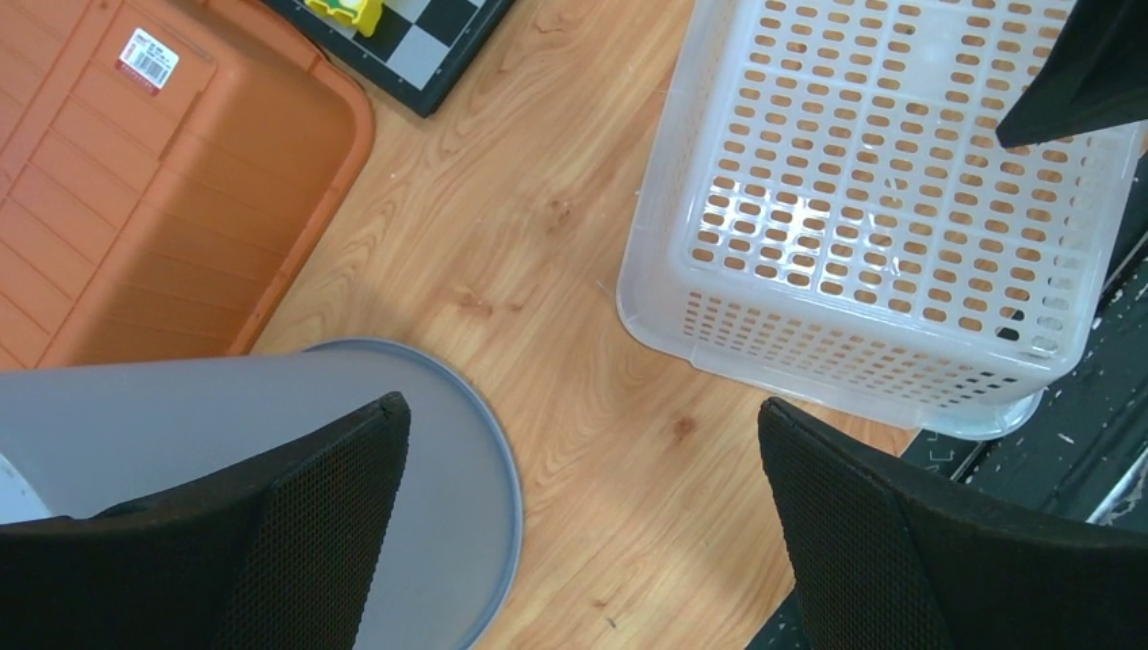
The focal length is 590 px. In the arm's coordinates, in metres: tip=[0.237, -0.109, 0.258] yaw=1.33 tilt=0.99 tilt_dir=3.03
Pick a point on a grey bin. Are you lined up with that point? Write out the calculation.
Grey bin: at (117, 432)
Where the gripper would land, going straight down: (658, 397)
Offset right in the picture ≈ -0.155 m
Offset up in the picture ≈ -0.012 m
Picture right, in the arm's axes = (cos(yaw), sin(yaw)) = (cos(1.33), sin(1.33)) = (0.238, 0.971)
Picture up, in the arm's axes = (-sin(yaw), cos(yaw)) = (-0.971, 0.238)
Move = offset right × picture right + offset up × picture up = -0.155 × (0.238, 0.971) + (-0.012) × (-0.971, 0.238) = (-0.025, -0.153) m
Target = tip + move = (0.237, -0.109) + (-0.025, -0.153) = (0.212, -0.262) m
Length of the move = √((-0.025)² + (-0.153)²) = 0.155 m
Lined up (within 0.02 m)? 0.155 ≥ 0.02, so no
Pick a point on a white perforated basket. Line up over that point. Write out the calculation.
White perforated basket: at (867, 253)
Where the gripper would land, going straight down: (658, 397)
Offset right in the picture ≈ 0.108 m
Offset up in the picture ≈ 0.072 m
Picture right, in the arm's axes = (cos(yaw), sin(yaw)) = (cos(1.33), sin(1.33)) = (0.238, 0.971)
Picture up, in the arm's axes = (-sin(yaw), cos(yaw)) = (-0.971, 0.238)
Move = offset right × picture right + offset up × picture up = 0.108 × (0.238, 0.971) + 0.072 × (-0.971, 0.238) = (-0.044, 0.122) m
Target = tip + move = (0.237, -0.109) + (-0.044, 0.122) = (0.193, 0.013) m
Length of the move = √((-0.044)² + 0.122²) = 0.130 m
Already lined up (within 0.02 m)? 0.130 ≥ 0.02, so no
